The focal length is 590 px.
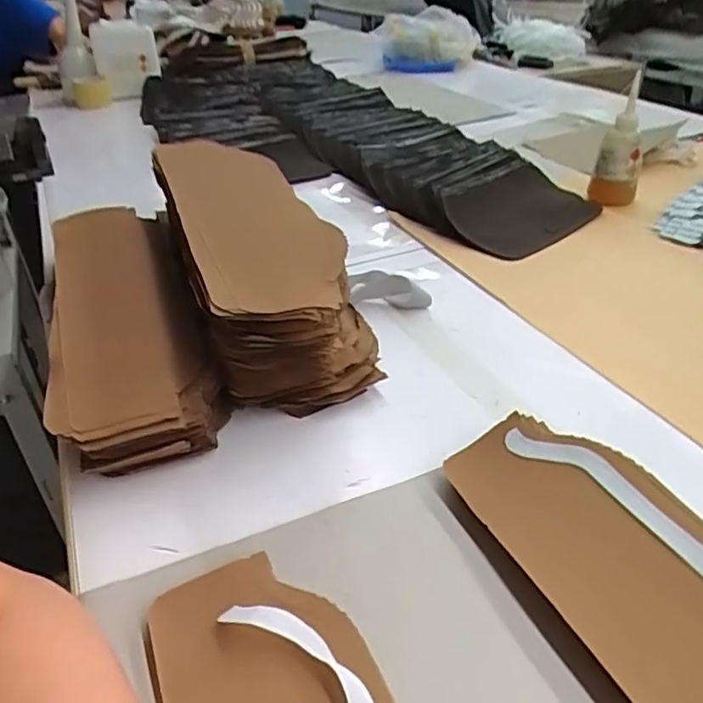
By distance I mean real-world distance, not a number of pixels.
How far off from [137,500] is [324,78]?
4.294 ft

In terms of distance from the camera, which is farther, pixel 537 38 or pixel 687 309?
pixel 537 38

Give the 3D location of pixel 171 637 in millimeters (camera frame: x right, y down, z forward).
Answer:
(-103, 163, 338)

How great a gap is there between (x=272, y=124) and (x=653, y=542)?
90.4cm

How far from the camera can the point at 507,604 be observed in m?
0.363

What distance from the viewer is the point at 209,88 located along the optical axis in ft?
3.830

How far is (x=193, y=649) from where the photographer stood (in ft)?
1.084

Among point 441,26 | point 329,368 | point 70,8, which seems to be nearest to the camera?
point 329,368

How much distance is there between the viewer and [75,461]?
0.420m

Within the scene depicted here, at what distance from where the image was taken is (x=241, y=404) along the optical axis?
48.7 cm

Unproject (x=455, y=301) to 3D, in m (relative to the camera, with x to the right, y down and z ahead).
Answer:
(0.115, -0.055, 0.656)

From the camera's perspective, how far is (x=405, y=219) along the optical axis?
816 mm

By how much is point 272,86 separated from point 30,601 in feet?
3.759

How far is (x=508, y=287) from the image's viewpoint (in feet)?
2.253

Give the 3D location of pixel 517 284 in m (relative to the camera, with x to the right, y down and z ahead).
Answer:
(0.194, -0.079, 0.693)

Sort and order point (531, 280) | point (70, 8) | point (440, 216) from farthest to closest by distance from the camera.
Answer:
point (70, 8) > point (440, 216) > point (531, 280)

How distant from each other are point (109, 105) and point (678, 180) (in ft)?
3.523

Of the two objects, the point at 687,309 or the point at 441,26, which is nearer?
the point at 687,309

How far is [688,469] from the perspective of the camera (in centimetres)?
44.1

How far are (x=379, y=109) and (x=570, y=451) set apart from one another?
975mm

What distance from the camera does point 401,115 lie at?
3.840 ft

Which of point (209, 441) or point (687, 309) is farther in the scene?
point (687, 309)

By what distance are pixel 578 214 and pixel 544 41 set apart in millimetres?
1491
